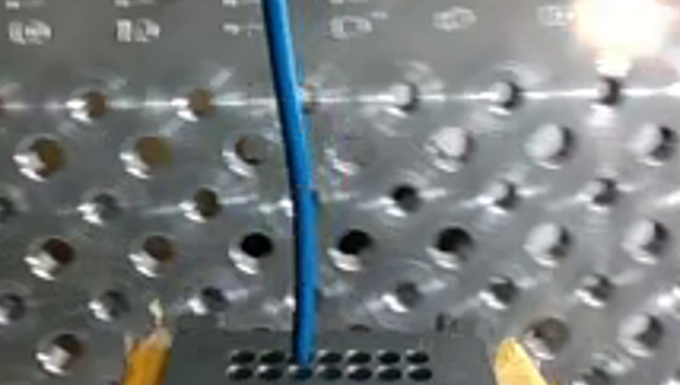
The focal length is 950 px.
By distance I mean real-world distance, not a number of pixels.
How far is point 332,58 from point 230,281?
1.92 inches

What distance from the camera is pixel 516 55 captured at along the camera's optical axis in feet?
0.612

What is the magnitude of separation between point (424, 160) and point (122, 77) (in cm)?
6.1

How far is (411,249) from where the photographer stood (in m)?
0.193

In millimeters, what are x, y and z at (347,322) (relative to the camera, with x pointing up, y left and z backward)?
(-27, -2, -196)

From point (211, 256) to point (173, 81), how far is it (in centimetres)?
3.5

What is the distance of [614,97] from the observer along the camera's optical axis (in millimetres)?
190

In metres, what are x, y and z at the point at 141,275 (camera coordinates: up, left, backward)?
(-0.017, 0.040, -0.190)

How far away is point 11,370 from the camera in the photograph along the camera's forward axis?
7.57 inches

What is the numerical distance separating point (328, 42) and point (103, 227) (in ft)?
0.187

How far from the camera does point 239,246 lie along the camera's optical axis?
19.1 centimetres

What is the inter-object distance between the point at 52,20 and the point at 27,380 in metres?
0.072

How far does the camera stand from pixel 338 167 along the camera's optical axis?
0.189 m

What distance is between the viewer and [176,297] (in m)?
0.192

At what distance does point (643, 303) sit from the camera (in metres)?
0.199

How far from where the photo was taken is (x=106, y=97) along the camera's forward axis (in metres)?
0.183

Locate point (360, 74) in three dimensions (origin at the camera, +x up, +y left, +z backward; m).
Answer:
(0.023, -0.004, -0.185)
